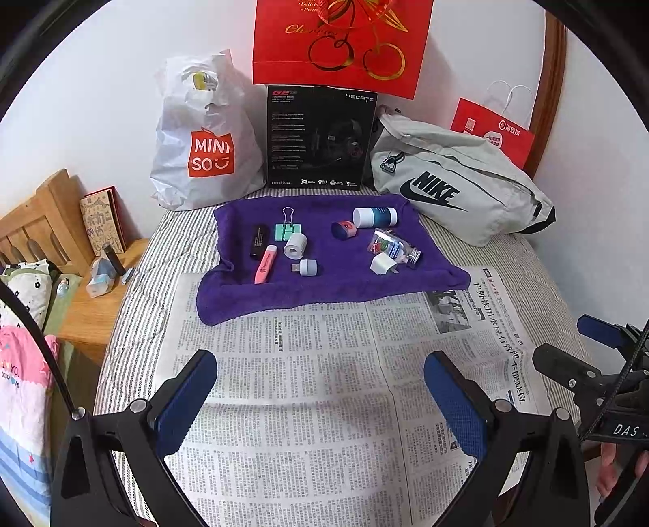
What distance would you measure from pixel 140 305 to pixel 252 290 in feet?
0.620

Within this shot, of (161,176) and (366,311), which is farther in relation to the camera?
(161,176)

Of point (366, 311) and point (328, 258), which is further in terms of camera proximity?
point (328, 258)

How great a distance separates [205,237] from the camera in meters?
0.406

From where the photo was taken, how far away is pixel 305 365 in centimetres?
27.3

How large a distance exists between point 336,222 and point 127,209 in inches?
26.28

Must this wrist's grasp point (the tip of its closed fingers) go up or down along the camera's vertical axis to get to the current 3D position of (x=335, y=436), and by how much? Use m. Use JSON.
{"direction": "down", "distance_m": 0.119}

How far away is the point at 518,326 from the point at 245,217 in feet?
1.684

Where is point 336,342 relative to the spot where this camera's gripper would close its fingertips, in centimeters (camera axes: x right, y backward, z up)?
(1.9, -16.7, -3.9)

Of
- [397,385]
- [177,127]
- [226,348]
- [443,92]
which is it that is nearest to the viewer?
[397,385]

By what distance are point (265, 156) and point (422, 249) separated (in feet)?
1.230

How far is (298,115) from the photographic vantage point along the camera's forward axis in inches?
15.73

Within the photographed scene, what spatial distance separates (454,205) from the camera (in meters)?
0.424

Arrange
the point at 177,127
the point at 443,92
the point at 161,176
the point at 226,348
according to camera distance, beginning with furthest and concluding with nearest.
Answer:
the point at 443,92, the point at 161,176, the point at 177,127, the point at 226,348

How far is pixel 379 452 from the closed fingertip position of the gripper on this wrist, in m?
0.167

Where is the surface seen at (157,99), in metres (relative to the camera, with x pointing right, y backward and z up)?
(-0.388, -0.375, 0.433)

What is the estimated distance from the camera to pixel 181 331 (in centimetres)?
28.2

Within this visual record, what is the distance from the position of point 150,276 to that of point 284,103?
39.1 cm

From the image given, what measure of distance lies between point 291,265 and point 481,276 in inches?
13.04

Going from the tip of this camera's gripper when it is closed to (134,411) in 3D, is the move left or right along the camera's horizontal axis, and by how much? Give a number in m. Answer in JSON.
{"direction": "left", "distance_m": 0.063}

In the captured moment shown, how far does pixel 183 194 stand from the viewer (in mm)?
419

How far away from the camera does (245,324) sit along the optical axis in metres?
0.304

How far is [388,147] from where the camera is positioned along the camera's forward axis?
1.529ft

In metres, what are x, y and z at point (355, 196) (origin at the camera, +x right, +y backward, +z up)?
(0.065, -0.454, 0.163)

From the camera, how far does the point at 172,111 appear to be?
28.6 centimetres

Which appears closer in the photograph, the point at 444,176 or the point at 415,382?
the point at 415,382

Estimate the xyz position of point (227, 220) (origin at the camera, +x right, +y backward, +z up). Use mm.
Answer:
(-155, -384, 101)
